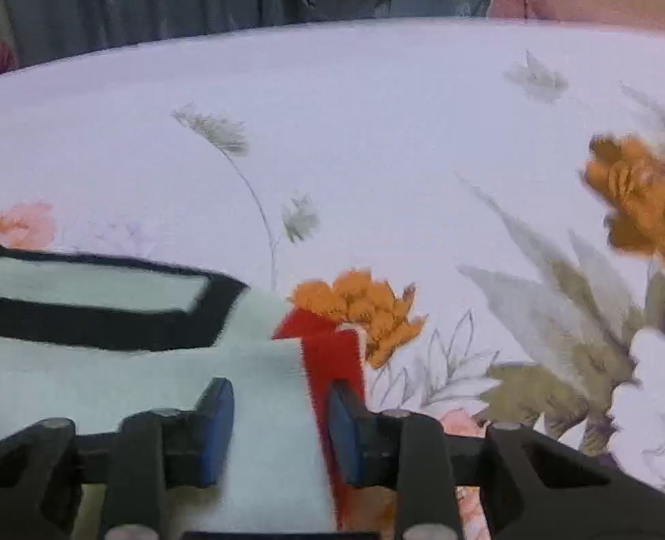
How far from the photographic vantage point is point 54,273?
0.198 meters

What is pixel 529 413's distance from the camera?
6.57 inches

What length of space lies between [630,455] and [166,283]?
191 millimetres

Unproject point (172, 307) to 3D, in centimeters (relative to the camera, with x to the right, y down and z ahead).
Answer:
(-6.1, 1.4, 18.6)

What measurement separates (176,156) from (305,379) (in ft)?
0.516

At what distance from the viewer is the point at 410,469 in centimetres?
7.7

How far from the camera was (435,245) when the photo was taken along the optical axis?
8.66 inches

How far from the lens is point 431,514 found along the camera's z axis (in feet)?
0.208

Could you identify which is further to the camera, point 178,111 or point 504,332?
point 178,111

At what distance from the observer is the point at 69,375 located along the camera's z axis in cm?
15.8

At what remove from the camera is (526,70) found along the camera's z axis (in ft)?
1.090

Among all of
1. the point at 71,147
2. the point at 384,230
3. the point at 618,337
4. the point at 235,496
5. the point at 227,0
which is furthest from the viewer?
the point at 227,0

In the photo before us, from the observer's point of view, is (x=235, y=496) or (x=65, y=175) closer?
(x=235, y=496)

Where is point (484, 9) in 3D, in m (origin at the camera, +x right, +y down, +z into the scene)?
(0.411, -0.679, 1.166)

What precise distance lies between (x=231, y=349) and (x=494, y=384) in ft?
0.310

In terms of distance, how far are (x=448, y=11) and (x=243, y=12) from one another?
0.556 metres

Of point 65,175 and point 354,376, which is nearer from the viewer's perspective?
point 354,376

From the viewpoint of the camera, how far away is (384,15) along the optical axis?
121.5cm

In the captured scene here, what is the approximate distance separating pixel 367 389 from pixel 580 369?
8.5 centimetres

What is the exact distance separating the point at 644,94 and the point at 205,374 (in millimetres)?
367

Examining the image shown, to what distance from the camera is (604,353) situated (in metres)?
0.182

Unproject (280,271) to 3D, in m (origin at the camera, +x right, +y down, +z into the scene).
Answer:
(-0.021, 0.000, 0.208)

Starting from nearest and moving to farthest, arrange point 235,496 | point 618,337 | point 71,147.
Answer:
point 235,496
point 618,337
point 71,147
